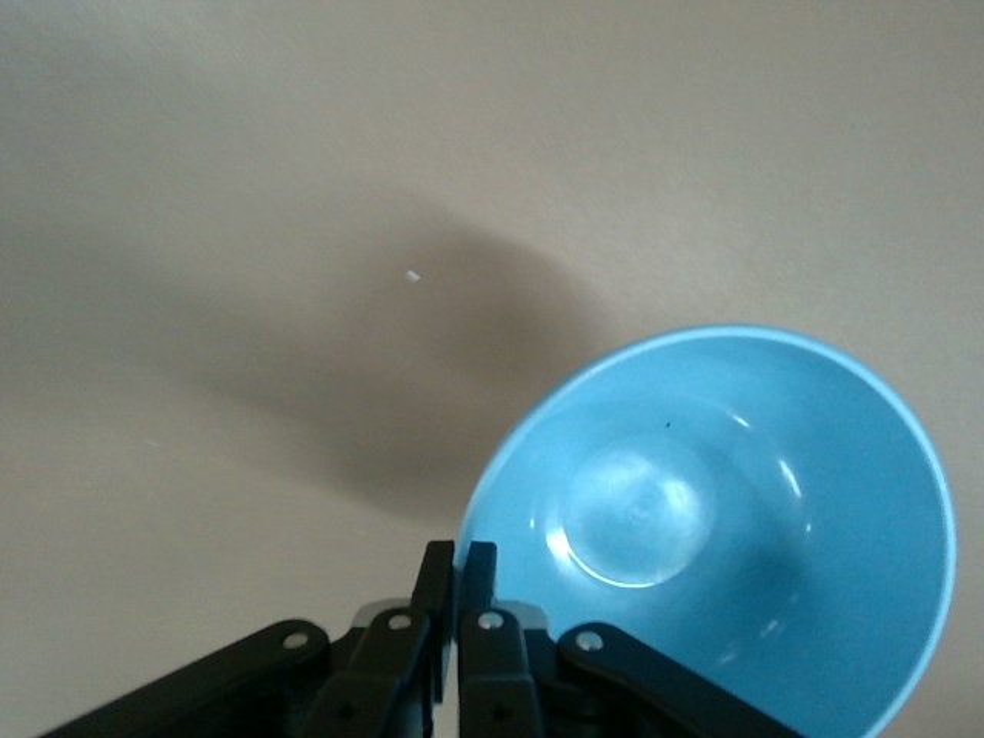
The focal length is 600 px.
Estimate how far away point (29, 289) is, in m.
0.233
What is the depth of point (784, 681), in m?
0.171
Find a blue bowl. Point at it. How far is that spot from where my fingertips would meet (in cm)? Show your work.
Where the fingertips would meet: at (459, 600), depth ≈ 16.4 cm
Blue bowl: at (723, 492), depth ≈ 19.5 cm
Forward = object depth − fingertip depth = 19.5 − 16.4 = 3.1 cm
Right of the fingertips ≈ 8.5 cm
Down from the fingertips ≈ -2.4 cm
Straight-line distance = √(forward² + right² + down²) = √(3.1² + 8.5² + (-2.4)²) = 9.4 cm
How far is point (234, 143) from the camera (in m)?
0.227
